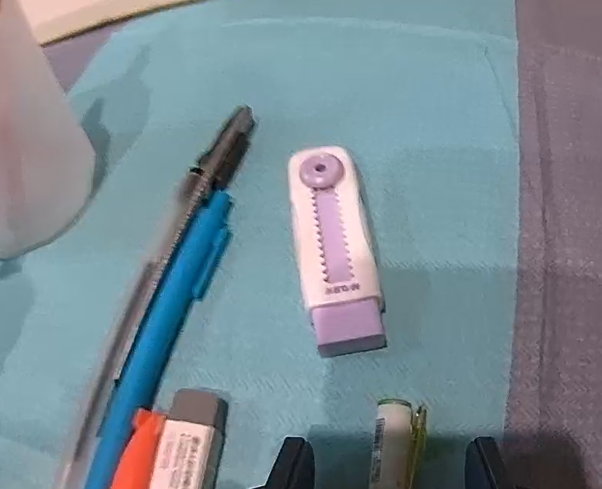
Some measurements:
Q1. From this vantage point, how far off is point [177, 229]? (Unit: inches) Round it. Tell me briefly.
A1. Seen from the camera, point [177, 229] lies at a depth of 7 in.

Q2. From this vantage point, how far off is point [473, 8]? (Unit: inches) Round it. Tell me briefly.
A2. Seen from the camera, point [473, 8] lies at a depth of 10 in.

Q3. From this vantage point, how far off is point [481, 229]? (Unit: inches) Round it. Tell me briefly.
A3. Seen from the camera, point [481, 229] lies at a depth of 6 in.

